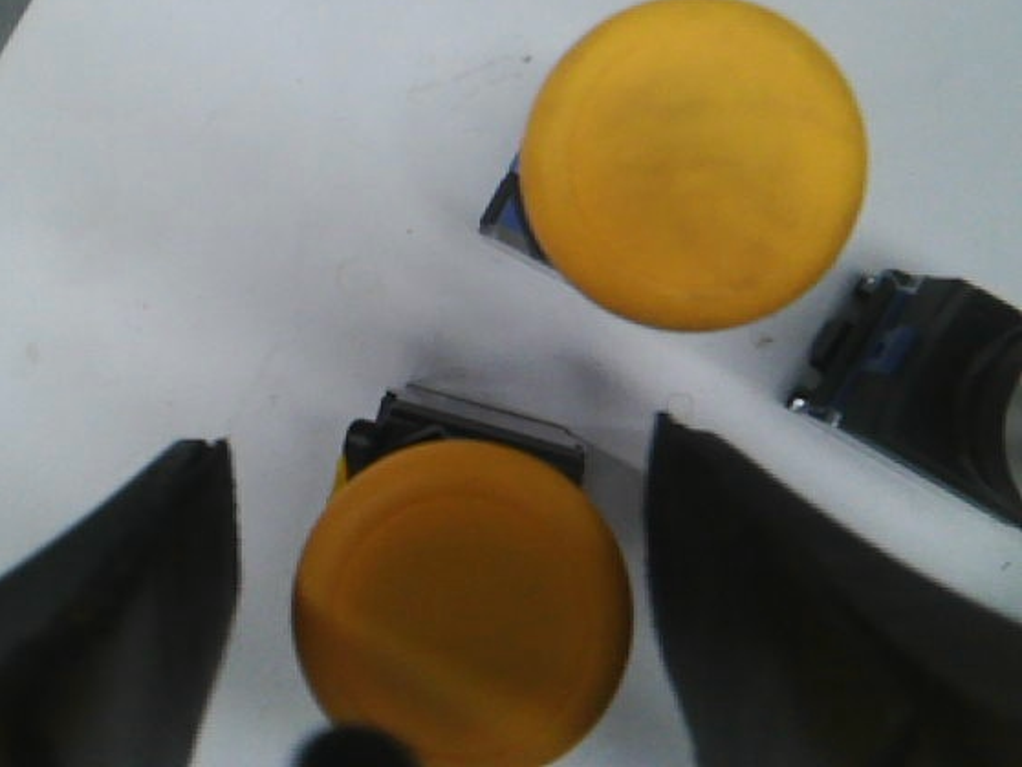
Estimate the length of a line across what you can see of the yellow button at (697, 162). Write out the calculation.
Actual size: about 3.8 cm
Edges: (521, 162), (865, 162)
Size in pixels = 865 - 521 = 344 px
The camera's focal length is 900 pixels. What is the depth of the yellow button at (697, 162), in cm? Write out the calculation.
Depth = focal length * actual size / size in pixels = 900 * 3.8 / 344 = 9.9 cm
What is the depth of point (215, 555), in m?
0.112
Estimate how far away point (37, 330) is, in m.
0.178
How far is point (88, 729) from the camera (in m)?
0.076
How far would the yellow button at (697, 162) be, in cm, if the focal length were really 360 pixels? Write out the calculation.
Depth = focal length * actual size / size in pixels = 360 * 3.8 / 344 = 4.0 cm
